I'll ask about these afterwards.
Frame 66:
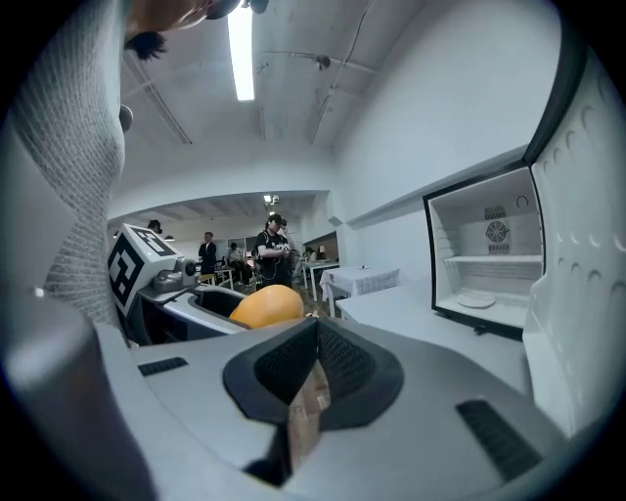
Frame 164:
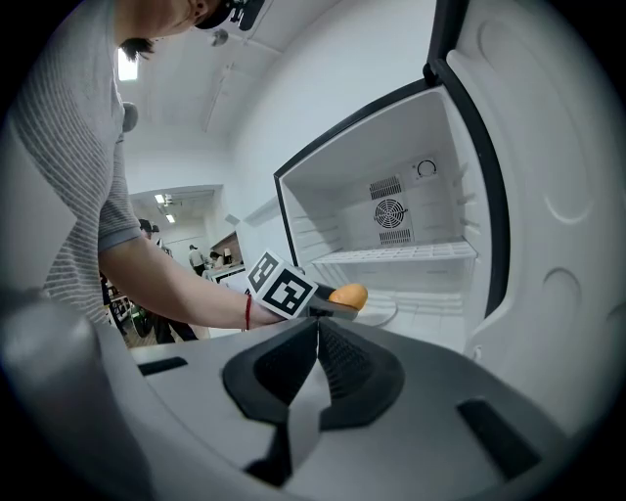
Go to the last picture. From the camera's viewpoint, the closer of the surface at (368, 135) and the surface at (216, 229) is the surface at (368, 135).
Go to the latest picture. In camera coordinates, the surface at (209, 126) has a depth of 177 centimetres.
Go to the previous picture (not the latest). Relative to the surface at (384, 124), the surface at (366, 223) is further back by 87 centimetres.
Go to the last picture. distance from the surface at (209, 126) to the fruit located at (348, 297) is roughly 325 centimetres
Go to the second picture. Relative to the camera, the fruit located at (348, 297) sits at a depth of 28 centimetres.
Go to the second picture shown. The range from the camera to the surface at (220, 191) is 223 centimetres.
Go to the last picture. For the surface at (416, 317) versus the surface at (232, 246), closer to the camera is the surface at (416, 317).
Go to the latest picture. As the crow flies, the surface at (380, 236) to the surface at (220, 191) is 276 centimetres.
